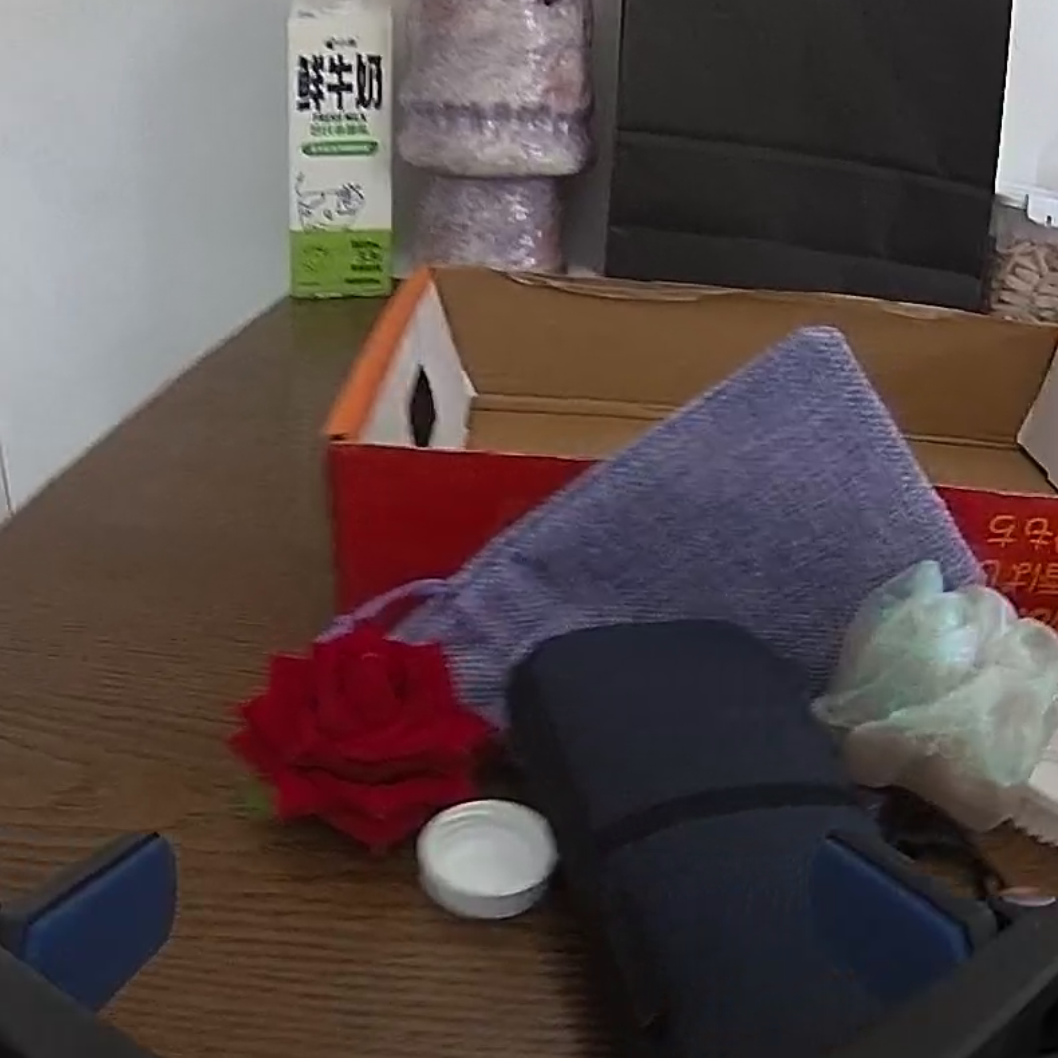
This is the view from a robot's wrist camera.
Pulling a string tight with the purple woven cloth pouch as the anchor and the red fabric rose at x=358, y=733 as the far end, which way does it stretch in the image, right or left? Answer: left
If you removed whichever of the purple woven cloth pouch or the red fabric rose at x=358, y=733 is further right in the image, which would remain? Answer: the red fabric rose
